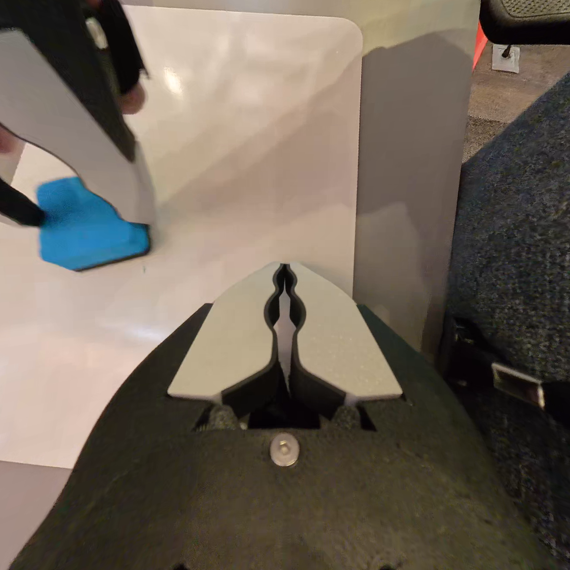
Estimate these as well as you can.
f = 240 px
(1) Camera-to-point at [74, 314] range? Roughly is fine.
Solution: It's about 14 cm away.
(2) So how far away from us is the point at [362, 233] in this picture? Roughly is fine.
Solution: Somewhere near 15 cm.
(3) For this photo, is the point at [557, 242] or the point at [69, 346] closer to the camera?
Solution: The point at [557, 242], by the look of it.
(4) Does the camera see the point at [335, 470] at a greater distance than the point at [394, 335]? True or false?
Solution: False.
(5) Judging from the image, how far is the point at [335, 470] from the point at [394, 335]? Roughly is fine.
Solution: They're about 5 cm apart.
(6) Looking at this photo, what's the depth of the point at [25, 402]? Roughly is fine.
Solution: I'd estimate 13 cm.
